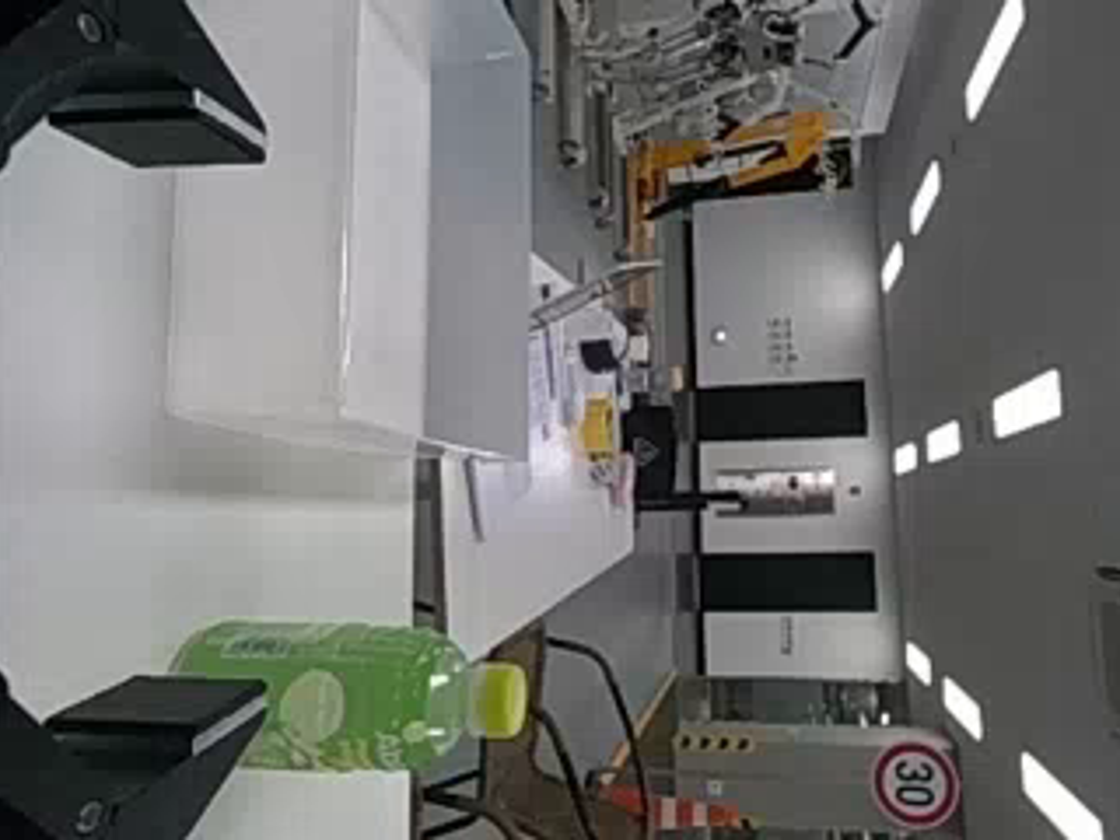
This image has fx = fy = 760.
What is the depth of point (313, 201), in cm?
32.9
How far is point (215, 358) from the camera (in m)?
0.337
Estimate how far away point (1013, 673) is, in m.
5.234
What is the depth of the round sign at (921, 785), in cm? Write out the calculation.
Actual size ≈ 48.2 cm
Opposite edges: (873, 785), (960, 785)
Apparent size = 960 - 873 = 87 px
Distance from the camera = focal length × actual size / apparent size = 760 × 48.2 / 87 = 421.1 cm
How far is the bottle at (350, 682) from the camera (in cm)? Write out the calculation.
Actual size ≈ 6.1 cm
Opposite edges: (350, 624), (350, 771)
Apparent size = 771 - 624 = 147 px
Distance from the camera = focal length × actual size / apparent size = 760 × 6.1 / 147 = 31.5 cm
